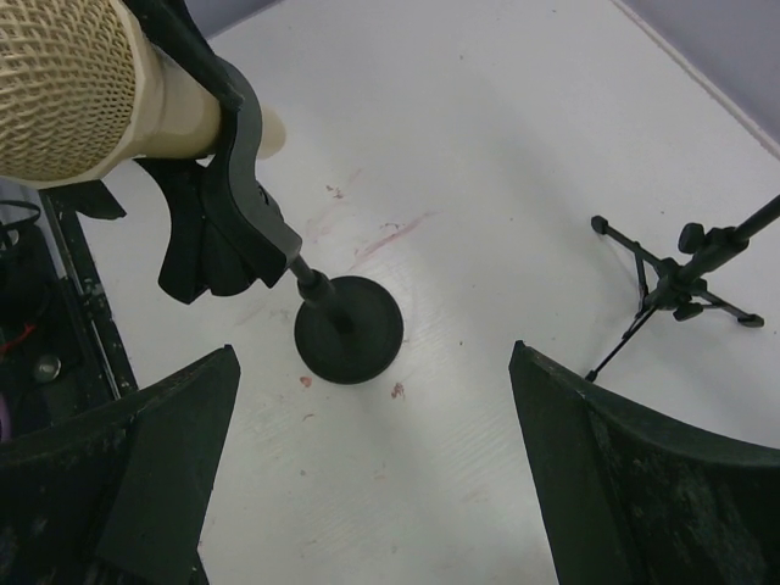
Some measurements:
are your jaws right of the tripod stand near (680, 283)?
no

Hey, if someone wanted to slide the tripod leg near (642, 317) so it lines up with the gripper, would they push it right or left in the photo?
left

